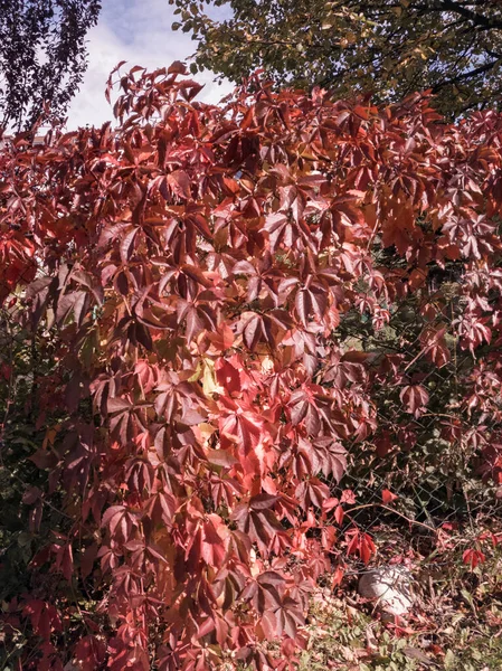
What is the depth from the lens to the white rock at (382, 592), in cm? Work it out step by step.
Opposite edges: (357, 589), (411, 589)
Real span across the line of sight ~ 26.5 cm
Apparent span = 411 - 357 = 54 px
Focal length ~ 630 px
Depth = focal length * real span / apparent span = 630 * 26.5 / 54 = 309.2 cm
